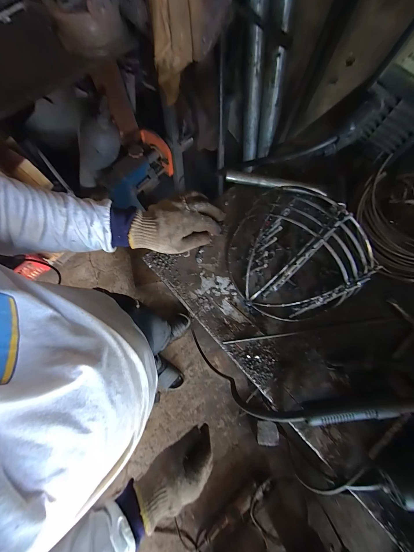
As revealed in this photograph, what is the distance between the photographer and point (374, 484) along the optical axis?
0.32 m

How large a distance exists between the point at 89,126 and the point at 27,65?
0.22 metres

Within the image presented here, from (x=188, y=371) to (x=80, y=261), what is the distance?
2.922 feet

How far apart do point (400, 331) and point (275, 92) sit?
98.2 cm

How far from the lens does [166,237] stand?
0.37 meters

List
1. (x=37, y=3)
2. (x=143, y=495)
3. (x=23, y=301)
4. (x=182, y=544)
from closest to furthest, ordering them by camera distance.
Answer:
(x=23, y=301)
(x=143, y=495)
(x=37, y=3)
(x=182, y=544)

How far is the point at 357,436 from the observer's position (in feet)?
1.15

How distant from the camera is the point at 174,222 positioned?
0.37 metres

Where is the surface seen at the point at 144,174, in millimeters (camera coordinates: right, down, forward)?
(-310, -503, 1103)

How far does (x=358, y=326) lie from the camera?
0.40 meters

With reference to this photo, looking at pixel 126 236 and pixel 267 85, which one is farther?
pixel 267 85

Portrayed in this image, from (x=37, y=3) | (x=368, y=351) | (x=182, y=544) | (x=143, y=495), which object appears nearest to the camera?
(x=143, y=495)

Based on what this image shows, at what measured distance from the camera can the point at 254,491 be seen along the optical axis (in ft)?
3.27

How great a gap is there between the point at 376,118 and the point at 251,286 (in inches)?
15.41

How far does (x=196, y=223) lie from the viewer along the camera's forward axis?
37.6cm

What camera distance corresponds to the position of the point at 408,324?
0.40 metres

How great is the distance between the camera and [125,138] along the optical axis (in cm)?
109.2

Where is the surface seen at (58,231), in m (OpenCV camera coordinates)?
(-0.212, -0.064, 0.318)

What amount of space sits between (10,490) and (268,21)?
1.24 meters

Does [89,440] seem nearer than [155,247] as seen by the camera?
Yes

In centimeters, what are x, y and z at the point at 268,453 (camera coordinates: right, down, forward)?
(29.4, 84.7, 106.5)

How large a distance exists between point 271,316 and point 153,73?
1.35m
